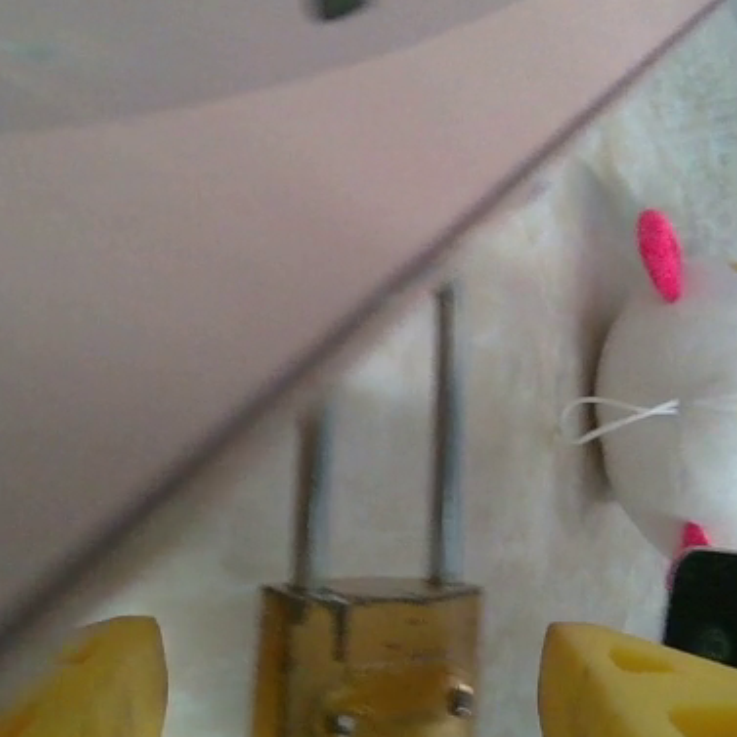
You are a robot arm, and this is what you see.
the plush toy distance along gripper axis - 16.5 cm
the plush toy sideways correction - right: 12.4 cm
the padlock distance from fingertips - 0.6 cm
